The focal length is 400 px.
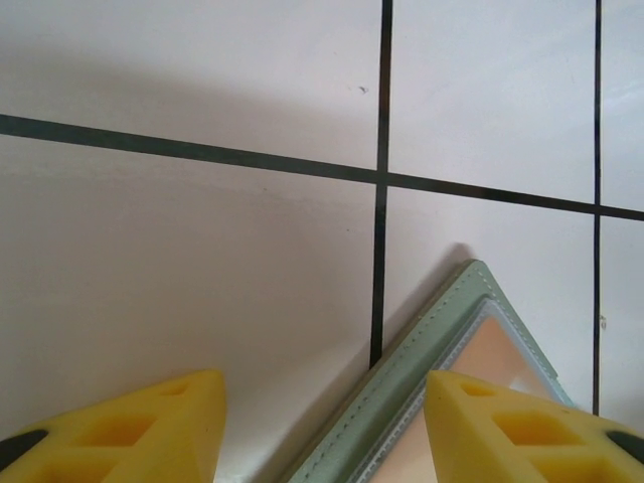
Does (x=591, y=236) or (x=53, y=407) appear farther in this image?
(x=591, y=236)

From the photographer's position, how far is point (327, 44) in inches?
4.30

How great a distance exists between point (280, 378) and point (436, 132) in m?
0.086

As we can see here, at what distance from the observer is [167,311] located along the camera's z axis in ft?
0.297

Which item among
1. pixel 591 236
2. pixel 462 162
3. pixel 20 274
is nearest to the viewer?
pixel 20 274

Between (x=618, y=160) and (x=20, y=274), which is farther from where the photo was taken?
(x=618, y=160)

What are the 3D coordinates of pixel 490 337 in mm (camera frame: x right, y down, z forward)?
(56, 31, 130)

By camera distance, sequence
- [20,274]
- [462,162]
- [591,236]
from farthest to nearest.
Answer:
1. [591,236]
2. [462,162]
3. [20,274]

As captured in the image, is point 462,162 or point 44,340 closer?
point 44,340

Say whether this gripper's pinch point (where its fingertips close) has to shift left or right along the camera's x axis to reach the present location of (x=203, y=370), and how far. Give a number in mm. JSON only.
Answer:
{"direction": "left", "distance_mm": 28}

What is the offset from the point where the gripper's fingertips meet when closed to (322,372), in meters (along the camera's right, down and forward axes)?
(-0.001, 0.000, 0.012)

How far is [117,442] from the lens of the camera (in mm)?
72

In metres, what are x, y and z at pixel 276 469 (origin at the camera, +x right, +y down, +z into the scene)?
(-0.011, 0.057, 0.100)

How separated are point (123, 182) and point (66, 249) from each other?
0.018 m

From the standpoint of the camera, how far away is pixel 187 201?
3.67 inches

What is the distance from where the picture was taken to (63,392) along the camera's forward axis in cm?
8.2

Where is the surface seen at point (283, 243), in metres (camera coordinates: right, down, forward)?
(-0.009, 0.000, 0.102)

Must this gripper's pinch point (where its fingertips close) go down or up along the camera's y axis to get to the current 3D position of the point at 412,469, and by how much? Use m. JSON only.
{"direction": "down", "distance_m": 0.032}

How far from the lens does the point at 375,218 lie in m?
0.114

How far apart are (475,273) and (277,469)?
3.24 inches

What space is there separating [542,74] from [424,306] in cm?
9.8

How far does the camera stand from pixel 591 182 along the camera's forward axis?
0.154 metres

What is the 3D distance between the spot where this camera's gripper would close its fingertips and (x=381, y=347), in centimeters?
2.6

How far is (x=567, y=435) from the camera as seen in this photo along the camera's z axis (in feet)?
0.211

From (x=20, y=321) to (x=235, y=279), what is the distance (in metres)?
0.044

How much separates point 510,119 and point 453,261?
5.6 cm

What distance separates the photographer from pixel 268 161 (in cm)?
10.1
